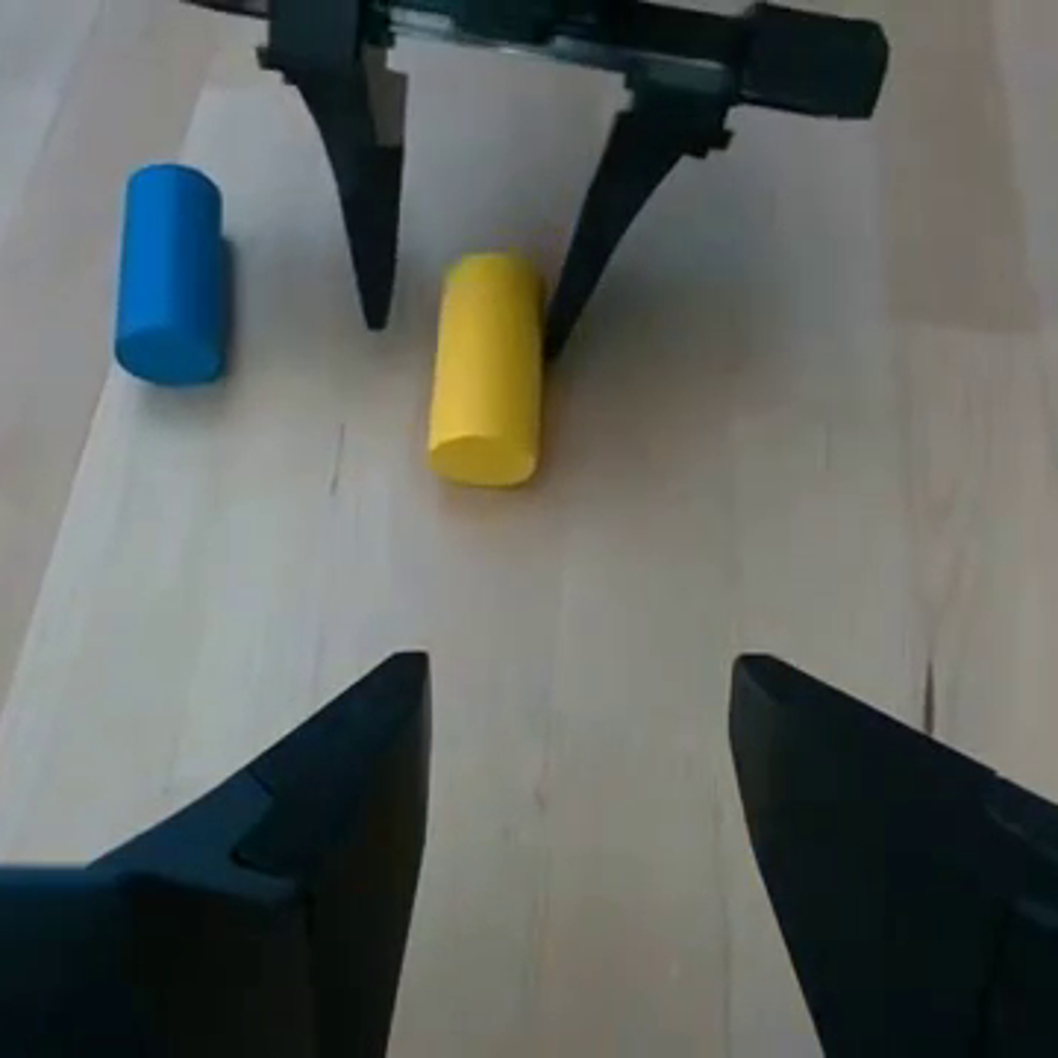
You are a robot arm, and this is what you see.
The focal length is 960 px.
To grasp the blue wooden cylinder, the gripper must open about 3.2 centimetres.
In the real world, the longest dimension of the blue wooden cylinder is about 6.7 centimetres.
